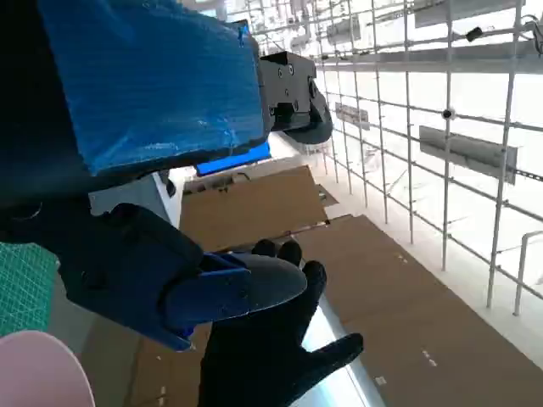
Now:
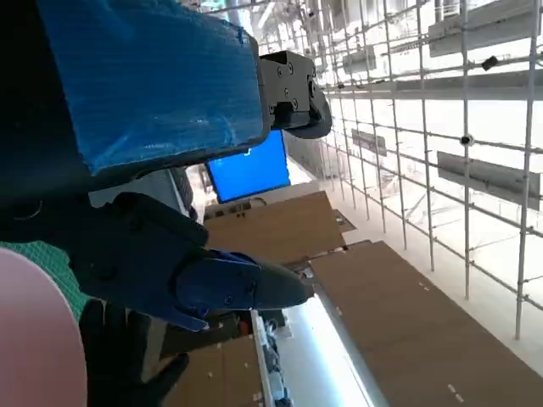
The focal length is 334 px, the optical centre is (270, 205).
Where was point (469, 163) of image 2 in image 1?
[450, 137]
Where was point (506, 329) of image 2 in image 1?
[478, 298]
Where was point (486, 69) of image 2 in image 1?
[470, 40]
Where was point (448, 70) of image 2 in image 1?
[432, 42]
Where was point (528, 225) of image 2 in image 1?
[504, 198]
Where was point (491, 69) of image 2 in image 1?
[475, 41]
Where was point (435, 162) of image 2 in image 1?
[417, 136]
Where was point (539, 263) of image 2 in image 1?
[512, 235]
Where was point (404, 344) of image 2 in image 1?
[382, 314]
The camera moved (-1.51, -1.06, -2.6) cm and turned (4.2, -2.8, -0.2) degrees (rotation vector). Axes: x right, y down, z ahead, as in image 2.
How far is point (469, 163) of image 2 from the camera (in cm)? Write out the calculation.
In image 1: (450, 137)
Lens distortion: small
Without the rotation = (450, 137) rotated by (-4.2, 2.8, 0.2) degrees = (469, 161)
Parallax in y = 161 - 163 = -2 px, too small to triangulate
Depth by eye ~ 283.2 cm
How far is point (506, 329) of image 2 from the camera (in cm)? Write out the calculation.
In image 1: (478, 298)
Lens distortion: small
Without the rotation = (478, 298) rotated by (-4.2, 2.8, 0.2) degrees = (506, 329)
Parallax in x = 506 - 506 = 0 px, too small to triangulate
Depth by eye ~ 237.2 cm
